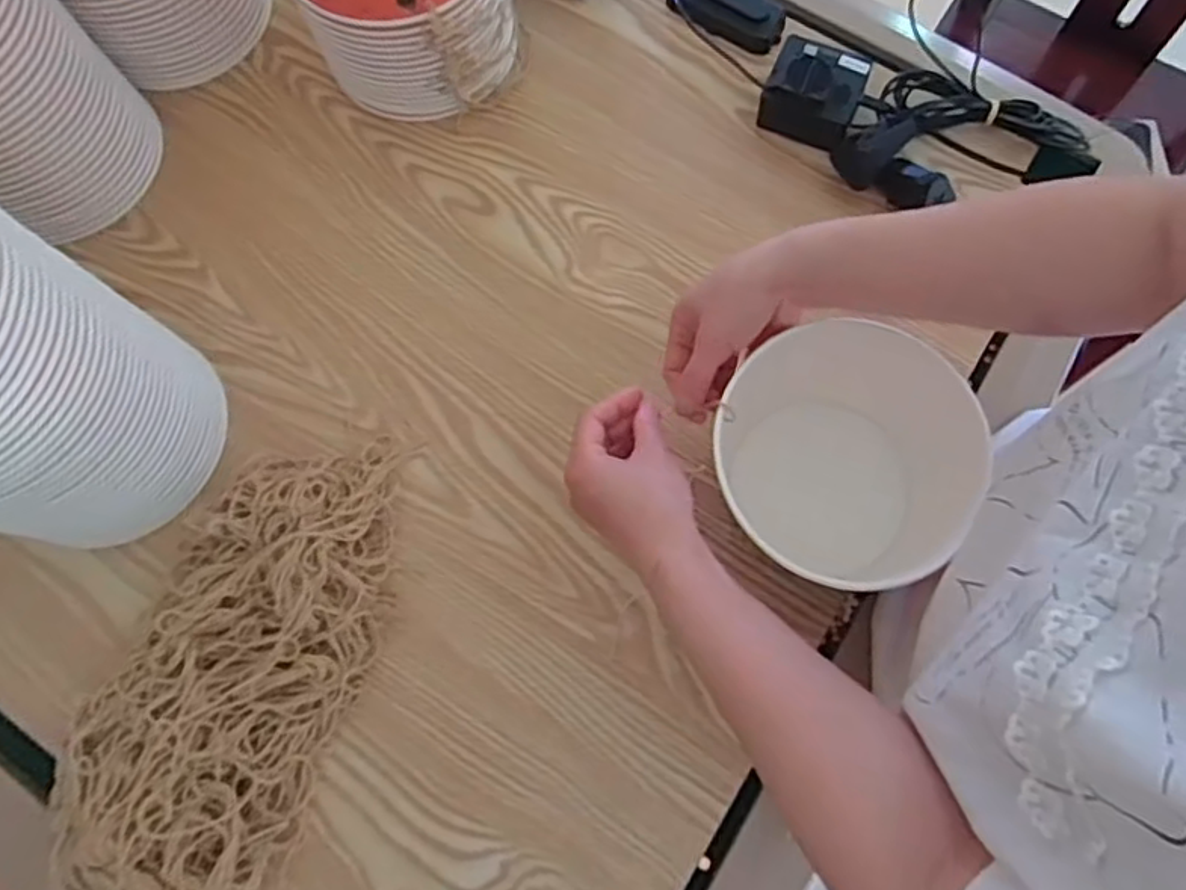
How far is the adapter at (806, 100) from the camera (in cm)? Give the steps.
Endpoints: (831, 46), (794, 142)
Physical size ~ 8.8 cm
Size in the image = sqrt((831 - 794)**2 + (142 - 46)**2) = 103 px
Focal length ~ 850 px
Depth = focal length * physical size / size in the image = 850 * 8.8 / 103 = 72.6 cm
